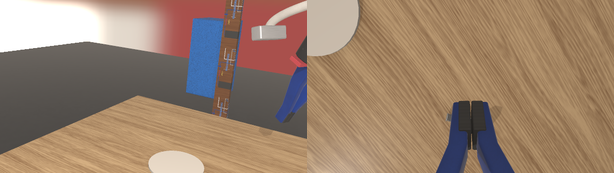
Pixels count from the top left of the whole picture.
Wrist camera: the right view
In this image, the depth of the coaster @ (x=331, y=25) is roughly 21.8 cm.
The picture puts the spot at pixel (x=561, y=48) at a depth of 23.4 cm.
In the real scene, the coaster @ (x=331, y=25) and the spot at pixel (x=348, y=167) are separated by 17.3 cm, point to point.
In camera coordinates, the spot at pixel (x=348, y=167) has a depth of 26.5 cm.
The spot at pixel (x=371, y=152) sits 26.1 cm from the camera.
